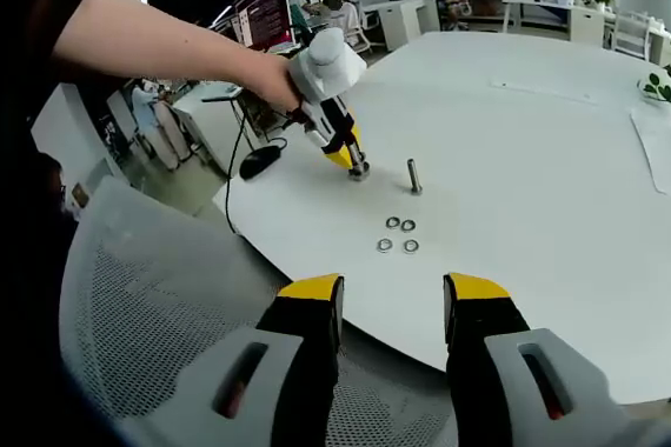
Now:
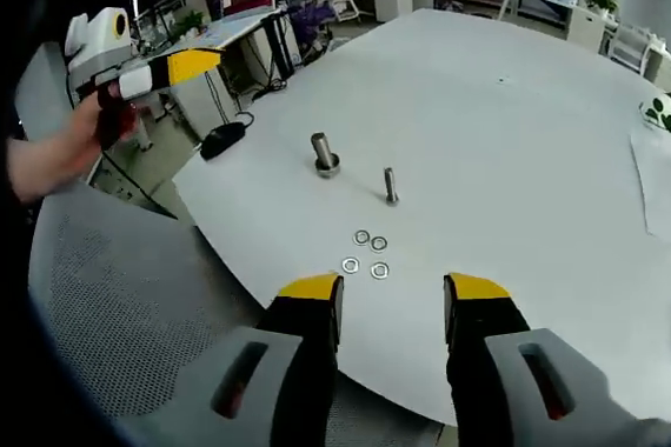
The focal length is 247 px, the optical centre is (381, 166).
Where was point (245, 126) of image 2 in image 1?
[280, 148]
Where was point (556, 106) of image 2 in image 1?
[556, 98]
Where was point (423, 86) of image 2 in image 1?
[435, 99]
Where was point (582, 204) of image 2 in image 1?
[587, 175]
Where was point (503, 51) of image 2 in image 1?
[504, 59]
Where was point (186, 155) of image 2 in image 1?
[216, 192]
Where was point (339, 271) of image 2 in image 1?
[375, 251]
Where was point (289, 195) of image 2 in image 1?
[326, 198]
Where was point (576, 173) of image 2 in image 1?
[579, 151]
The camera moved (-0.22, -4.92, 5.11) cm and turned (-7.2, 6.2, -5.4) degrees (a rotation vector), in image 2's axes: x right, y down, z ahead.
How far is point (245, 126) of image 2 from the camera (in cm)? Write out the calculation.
In image 1: (280, 148)
Lens distortion: too large to triangulate
Depth: about 47.1 cm
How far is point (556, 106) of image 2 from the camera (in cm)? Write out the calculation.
In image 1: (556, 98)
Lens distortion: too large to triangulate
Depth: about 41.3 cm
